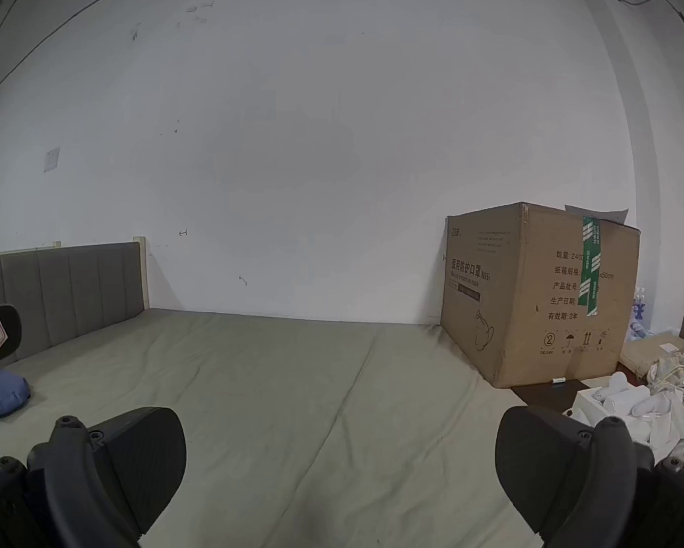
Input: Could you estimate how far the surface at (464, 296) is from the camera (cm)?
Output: 97.6 cm from the camera.
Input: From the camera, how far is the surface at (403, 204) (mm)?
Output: Close to 1201 mm.
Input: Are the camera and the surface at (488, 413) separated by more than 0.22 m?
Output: Yes.
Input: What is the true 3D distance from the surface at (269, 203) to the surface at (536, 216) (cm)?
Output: That's roughly 105.0 cm.
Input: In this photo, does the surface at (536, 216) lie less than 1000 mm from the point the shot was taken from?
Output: Yes.
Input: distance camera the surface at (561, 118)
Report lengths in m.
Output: It's roughly 1.081 m from the lens.
